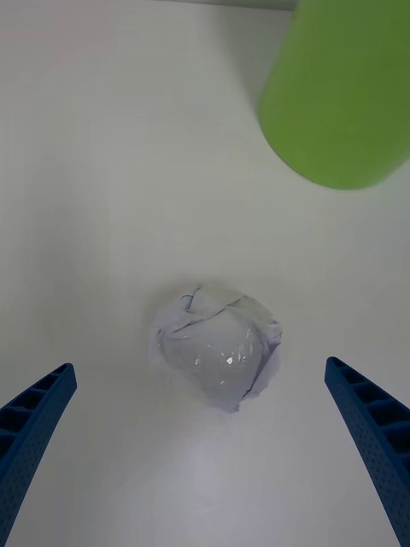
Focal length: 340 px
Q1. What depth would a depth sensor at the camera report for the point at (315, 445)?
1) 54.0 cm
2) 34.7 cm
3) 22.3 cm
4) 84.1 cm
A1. 3) 22.3 cm

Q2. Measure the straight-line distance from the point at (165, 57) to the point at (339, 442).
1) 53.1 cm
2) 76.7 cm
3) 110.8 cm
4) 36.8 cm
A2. 4) 36.8 cm

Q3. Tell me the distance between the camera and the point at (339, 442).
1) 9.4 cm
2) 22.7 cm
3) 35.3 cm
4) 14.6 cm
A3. 2) 22.7 cm

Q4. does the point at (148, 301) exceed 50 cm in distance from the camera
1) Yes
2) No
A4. 2) No

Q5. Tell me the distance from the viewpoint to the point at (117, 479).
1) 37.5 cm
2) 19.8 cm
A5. 2) 19.8 cm

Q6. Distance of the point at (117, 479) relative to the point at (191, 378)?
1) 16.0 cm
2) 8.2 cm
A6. 2) 8.2 cm

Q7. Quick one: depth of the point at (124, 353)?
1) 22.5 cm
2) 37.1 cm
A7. 1) 22.5 cm

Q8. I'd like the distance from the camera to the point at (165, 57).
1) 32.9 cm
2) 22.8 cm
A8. 1) 32.9 cm

